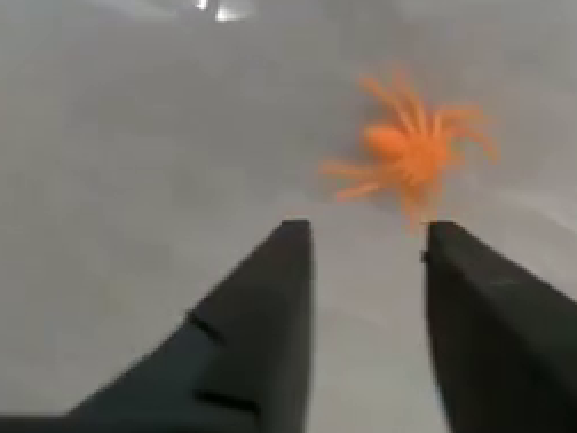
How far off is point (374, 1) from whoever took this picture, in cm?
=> roughly 13.9 centimetres
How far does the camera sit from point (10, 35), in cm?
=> roughly 14.3 centimetres
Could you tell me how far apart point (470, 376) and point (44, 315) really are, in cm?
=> roughly 10.5 centimetres
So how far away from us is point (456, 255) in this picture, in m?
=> roughly 0.094 metres
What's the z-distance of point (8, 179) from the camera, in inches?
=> roughly 6.0 inches
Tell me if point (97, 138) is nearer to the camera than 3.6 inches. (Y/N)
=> N
